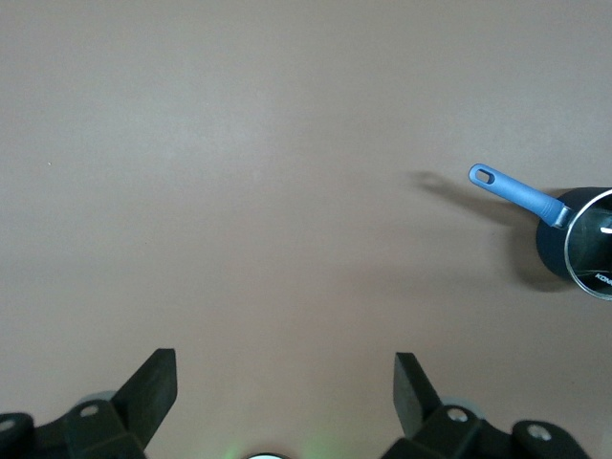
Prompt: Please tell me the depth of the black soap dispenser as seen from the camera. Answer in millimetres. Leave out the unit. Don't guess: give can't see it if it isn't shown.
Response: can't see it

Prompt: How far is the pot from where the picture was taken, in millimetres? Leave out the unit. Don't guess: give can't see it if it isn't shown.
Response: 586

